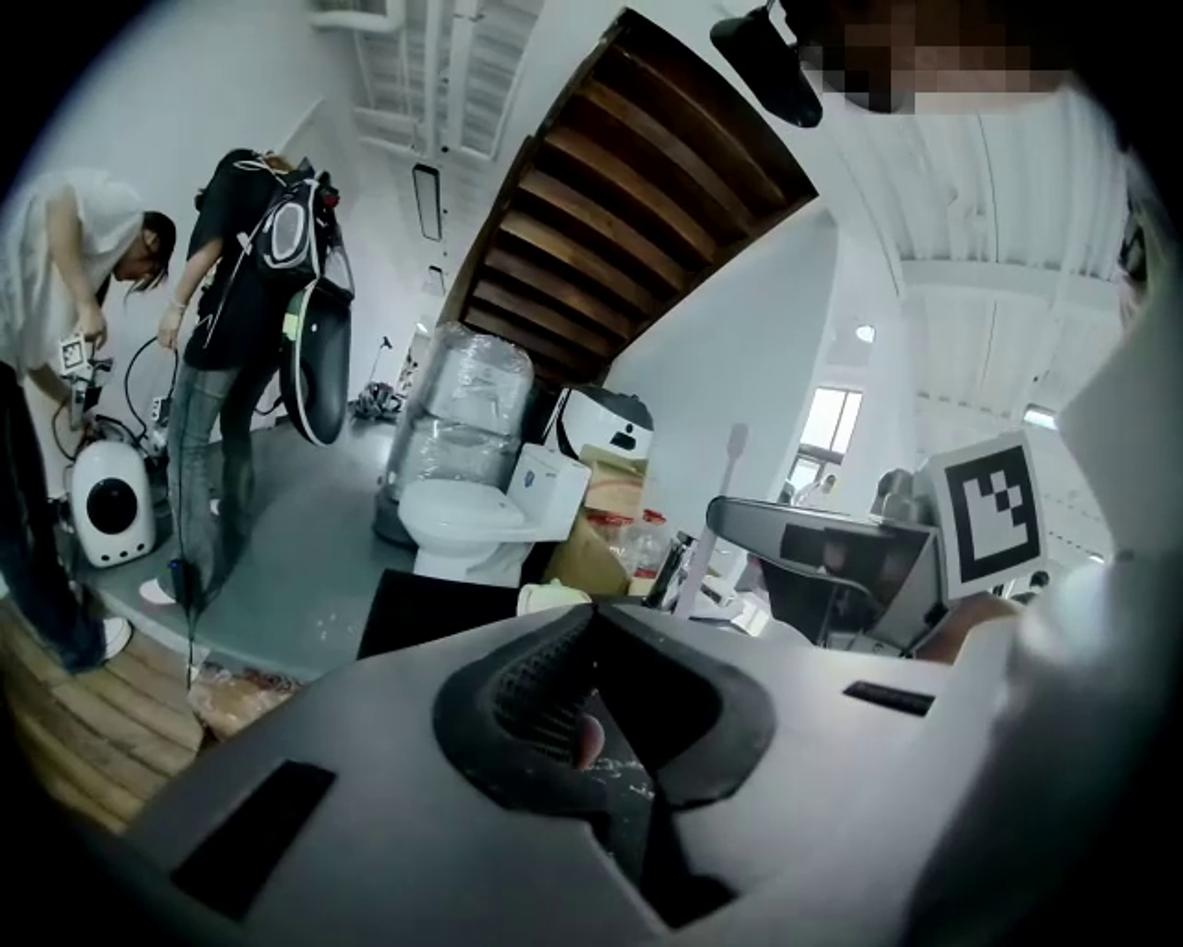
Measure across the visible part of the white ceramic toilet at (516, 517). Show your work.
Physical span ≈ 66.7 cm
Endpoints: (419, 550), (582, 495)
Apparent span = √((582 - 419)² + (550 - 495)²) = 172 px
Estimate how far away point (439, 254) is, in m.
3.30
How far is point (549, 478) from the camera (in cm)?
109.6
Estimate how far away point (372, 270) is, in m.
2.21
